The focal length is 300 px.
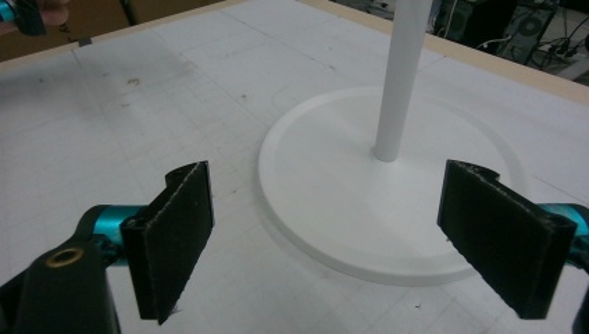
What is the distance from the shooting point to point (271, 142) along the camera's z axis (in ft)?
0.862

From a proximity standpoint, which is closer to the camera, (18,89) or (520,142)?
(520,142)

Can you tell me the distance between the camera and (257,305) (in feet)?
0.583

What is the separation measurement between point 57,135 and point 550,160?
0.461m

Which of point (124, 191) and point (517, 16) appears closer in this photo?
point (124, 191)

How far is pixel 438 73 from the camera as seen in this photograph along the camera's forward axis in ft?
1.162

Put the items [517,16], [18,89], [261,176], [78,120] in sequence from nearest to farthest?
[261,176] < [78,120] < [18,89] < [517,16]

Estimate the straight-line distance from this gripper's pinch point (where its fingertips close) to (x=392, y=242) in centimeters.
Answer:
10.1

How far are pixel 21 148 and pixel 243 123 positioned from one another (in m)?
0.223

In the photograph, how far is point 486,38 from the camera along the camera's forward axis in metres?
1.495

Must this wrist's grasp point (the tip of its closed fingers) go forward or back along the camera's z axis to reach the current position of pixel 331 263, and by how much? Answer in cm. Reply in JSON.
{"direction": "forward", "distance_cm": 7.5}

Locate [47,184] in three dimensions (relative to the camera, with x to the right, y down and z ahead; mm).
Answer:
(-213, 15, 260)

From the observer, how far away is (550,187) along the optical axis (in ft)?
0.742

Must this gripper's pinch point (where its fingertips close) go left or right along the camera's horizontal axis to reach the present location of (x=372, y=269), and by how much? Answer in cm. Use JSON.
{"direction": "right", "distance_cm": 3.7}

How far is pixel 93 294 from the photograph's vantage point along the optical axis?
4.8 cm

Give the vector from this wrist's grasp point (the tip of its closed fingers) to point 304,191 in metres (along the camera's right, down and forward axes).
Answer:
(-0.001, 0.012, 0.110)

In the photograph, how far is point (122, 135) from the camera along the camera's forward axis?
30.4cm

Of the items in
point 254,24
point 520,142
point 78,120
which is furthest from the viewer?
point 254,24

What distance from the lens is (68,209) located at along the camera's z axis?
0.239 meters

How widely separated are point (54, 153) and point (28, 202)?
6.2cm

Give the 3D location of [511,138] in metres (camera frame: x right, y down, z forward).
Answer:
(0.193, -0.025, 0.266)

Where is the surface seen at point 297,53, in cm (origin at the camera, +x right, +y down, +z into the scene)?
(0.5, -15.4, 41.2)

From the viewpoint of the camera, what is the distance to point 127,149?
28.8 cm

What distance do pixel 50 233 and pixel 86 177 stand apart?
0.057 metres

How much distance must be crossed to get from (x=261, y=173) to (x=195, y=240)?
14.9 centimetres

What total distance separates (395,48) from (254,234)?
152 mm

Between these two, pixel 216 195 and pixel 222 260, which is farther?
pixel 216 195
